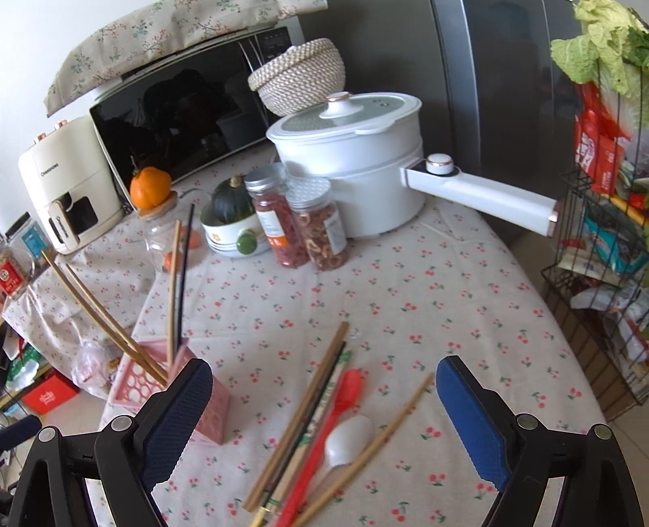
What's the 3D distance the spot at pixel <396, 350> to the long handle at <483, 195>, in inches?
About 8.1 in.
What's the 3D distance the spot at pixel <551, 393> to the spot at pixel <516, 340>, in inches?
About 2.9 in.
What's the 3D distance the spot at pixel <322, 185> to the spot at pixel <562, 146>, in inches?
About 37.7 in.
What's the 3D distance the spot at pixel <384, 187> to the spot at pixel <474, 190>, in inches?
About 4.9 in.
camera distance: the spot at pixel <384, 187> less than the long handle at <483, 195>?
No.
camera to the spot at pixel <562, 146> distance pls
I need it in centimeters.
About 73.0 cm.
